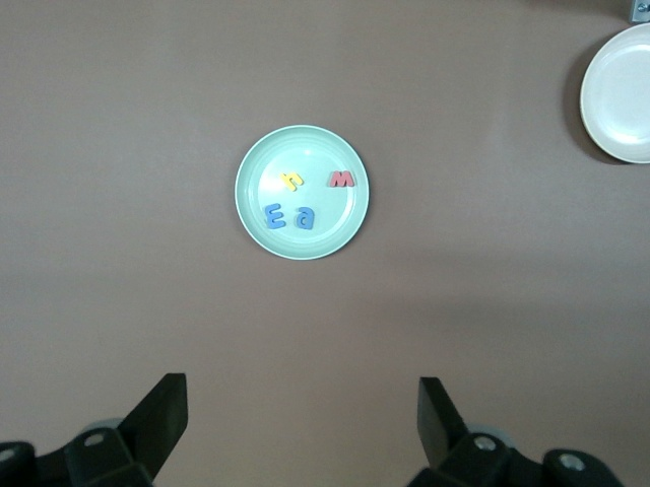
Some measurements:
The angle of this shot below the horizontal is 85 deg.
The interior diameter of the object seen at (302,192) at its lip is 19cm.
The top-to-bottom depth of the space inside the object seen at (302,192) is 2cm.
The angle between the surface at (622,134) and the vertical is 85 deg.
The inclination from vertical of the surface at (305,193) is 89 deg.
